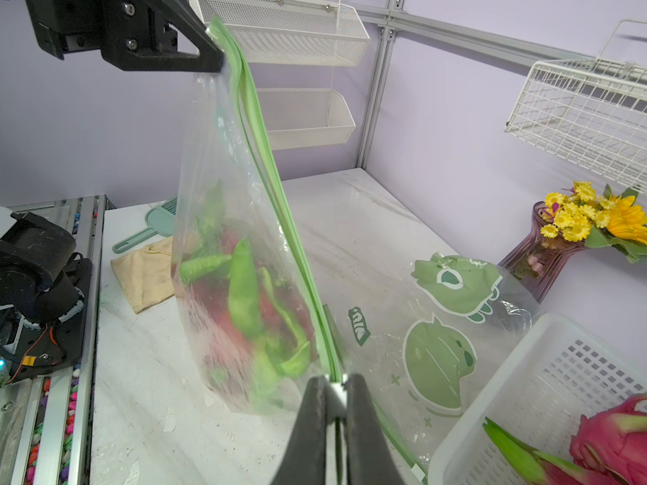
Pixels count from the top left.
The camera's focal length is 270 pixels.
dist the white slider at (337, 392) to the spot at (69, 296): 51.6cm
the white slider at (337, 392) camera distance: 8.7cm
front-most of the spot at (331, 80), the spot at (103, 28): the spot at (103, 28)
dist the spot at (349, 207) to the spot at (481, 354): 46.2cm
the spot at (130, 391)/the spot at (349, 207) farther from lens: the spot at (349, 207)
depth separation the spot at (481, 354) to the spot at (607, 340): 7.4cm
the spot at (69, 296) distance to camera: 42.6cm
